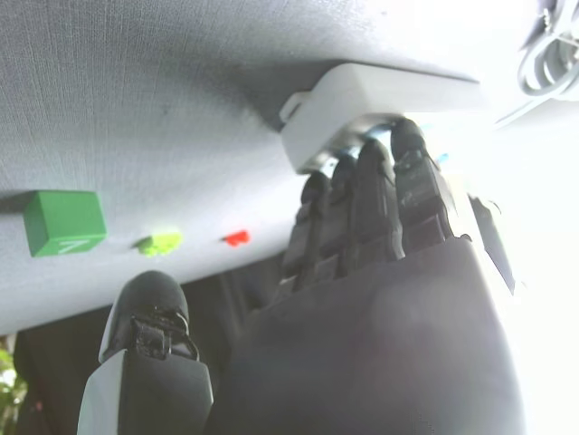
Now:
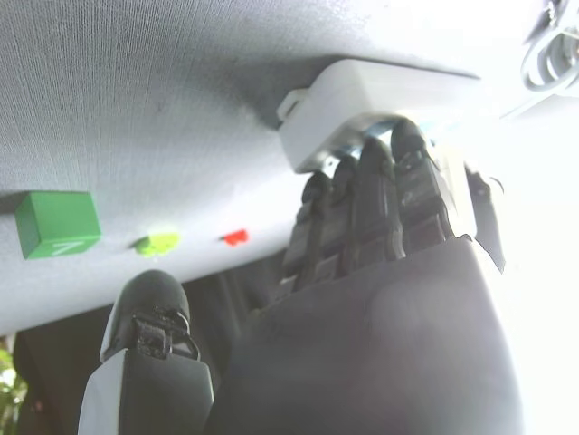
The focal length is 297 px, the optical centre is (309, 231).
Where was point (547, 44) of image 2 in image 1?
[543, 50]
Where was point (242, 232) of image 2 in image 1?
[244, 233]
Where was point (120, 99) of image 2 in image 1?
[128, 102]
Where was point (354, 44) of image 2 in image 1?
[354, 49]
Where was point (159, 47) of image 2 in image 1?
[167, 52]
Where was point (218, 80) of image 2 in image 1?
[222, 84]
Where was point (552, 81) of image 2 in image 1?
[549, 85]
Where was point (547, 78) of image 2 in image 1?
[544, 82]
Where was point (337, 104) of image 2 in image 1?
[338, 108]
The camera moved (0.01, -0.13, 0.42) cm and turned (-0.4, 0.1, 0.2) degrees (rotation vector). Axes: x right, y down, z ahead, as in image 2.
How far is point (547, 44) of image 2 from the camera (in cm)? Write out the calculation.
In image 1: (543, 50)
Lens distortion: small
With the camera's turn undone = (543, 50) rotated by (0.4, -0.1, -0.2) degrees = (543, 47)
Shift in x = 543 − 547 = -4 px, too small to triangulate
Depth by eye ≈ 22.1 cm
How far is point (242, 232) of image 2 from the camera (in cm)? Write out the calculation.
In image 1: (244, 233)
Lens distortion: small
With the camera's turn undone = (244, 233) rotated by (0.4, -0.1, -0.2) degrees = (243, 231)
Shift in x = 243 − 242 = 1 px, too small to triangulate
Depth by eye ≈ 46.4 cm
